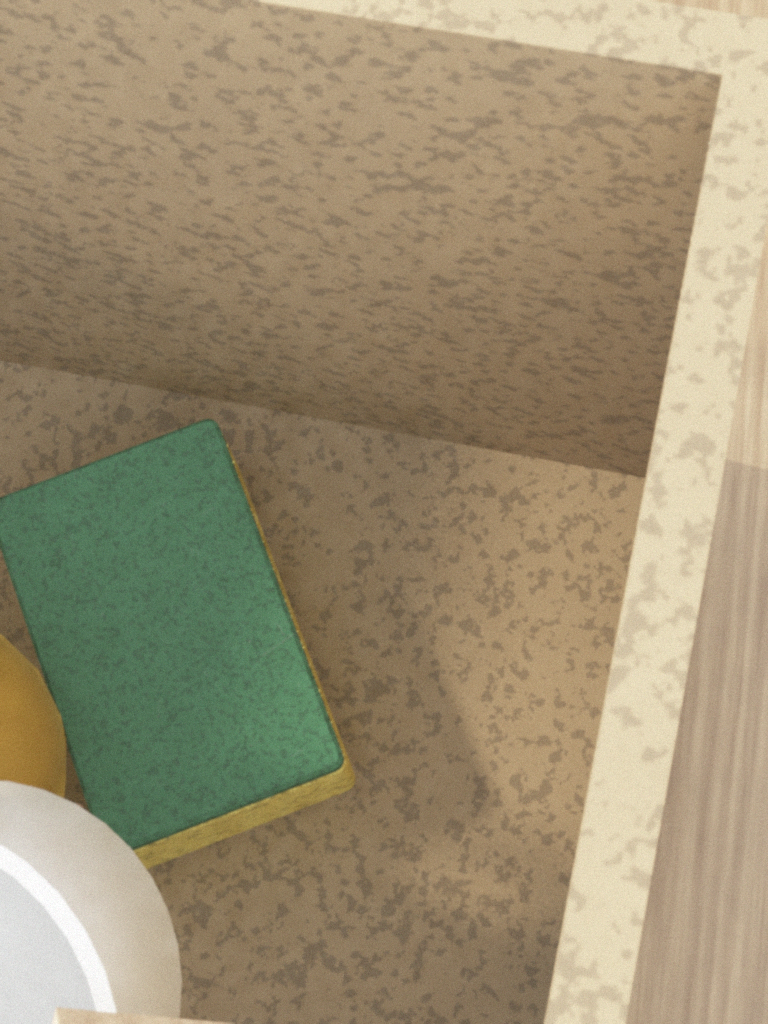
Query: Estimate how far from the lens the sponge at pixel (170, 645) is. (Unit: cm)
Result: It's roughly 47.9cm from the lens.
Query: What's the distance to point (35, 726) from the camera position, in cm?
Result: Roughly 45.2cm from the viewpoint.
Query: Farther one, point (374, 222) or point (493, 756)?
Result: Looks like point (493, 756).
